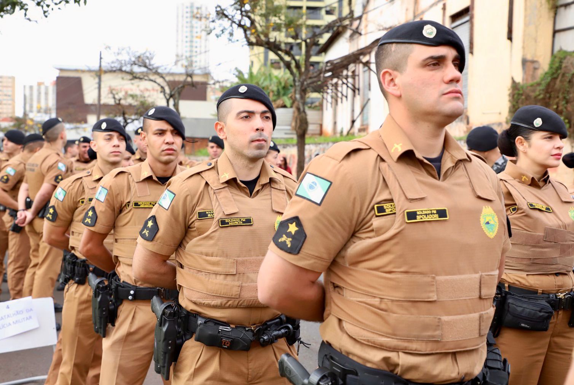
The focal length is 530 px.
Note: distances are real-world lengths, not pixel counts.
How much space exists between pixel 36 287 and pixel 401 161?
19.0 ft

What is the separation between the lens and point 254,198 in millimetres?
3166

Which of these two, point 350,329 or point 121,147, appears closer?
point 350,329

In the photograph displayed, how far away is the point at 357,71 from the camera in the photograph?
2264 centimetres

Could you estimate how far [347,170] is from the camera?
74.4 inches

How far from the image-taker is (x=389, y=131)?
79.7 inches

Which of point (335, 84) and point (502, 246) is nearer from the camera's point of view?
point (502, 246)

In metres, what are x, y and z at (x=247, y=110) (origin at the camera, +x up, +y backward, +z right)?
(0.50, -3.26, -0.24)

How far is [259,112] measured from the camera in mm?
3291

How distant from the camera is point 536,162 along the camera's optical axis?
3.78 meters

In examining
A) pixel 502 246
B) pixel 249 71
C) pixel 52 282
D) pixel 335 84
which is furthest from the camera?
pixel 249 71

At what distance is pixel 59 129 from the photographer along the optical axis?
24.0 feet

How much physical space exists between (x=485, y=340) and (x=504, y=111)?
10331 millimetres

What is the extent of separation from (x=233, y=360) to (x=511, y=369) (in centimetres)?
202

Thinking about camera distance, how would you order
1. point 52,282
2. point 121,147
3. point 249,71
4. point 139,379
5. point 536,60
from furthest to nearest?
point 249,71, point 536,60, point 52,282, point 121,147, point 139,379

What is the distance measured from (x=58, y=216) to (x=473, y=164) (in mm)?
3843

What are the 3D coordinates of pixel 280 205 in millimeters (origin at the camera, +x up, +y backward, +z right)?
(-79, -3184, -38)

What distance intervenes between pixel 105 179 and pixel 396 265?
2793mm

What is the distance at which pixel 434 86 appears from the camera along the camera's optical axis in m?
1.95

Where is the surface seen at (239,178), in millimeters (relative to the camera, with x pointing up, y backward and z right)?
(84, -3203, -283)

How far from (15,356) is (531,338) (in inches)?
206

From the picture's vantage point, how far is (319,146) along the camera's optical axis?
19.6 metres

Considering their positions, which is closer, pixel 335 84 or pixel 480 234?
pixel 480 234
